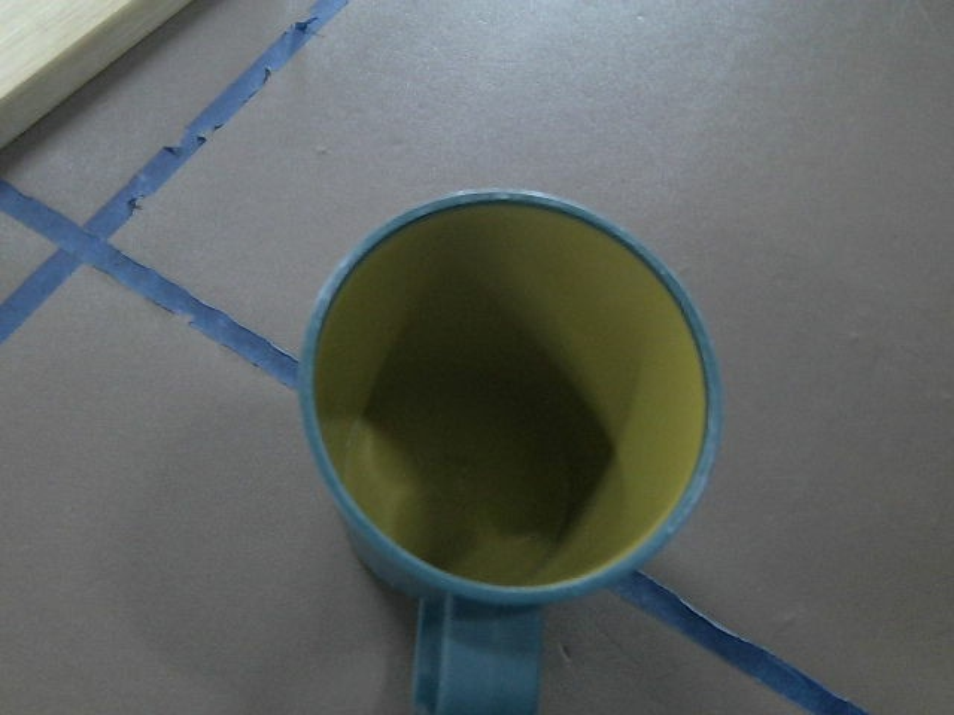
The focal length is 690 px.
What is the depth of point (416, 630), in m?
0.194
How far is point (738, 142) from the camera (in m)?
0.298
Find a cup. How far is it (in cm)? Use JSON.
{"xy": [509, 380], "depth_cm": 21.7}
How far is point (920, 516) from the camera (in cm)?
24.1
